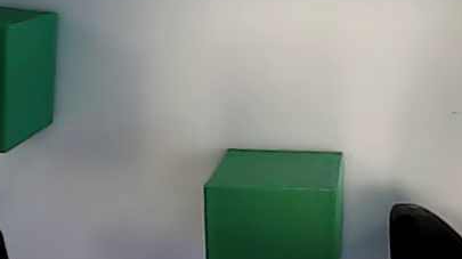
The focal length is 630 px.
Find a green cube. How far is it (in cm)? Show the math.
Position in the image: (273, 202)
Edges: (205, 227), (341, 231)
Size in the image = √((341 − 205)² + (231 − 227)²) = 136 px
Physical size ≈ 2.1 cm
Depth = focal length × physical size / size in the image = 630 × 2.1 / 136 = 9.7 cm
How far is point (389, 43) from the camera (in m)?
0.108
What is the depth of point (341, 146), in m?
0.110
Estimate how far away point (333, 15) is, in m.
0.108
